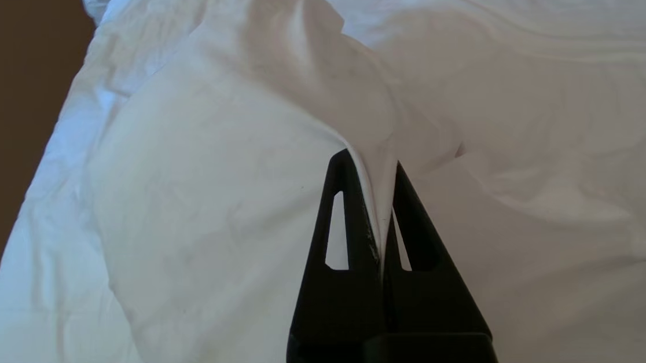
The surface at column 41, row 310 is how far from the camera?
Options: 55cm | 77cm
55cm
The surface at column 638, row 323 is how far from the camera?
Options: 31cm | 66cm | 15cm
31cm
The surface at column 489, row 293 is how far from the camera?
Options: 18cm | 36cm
36cm
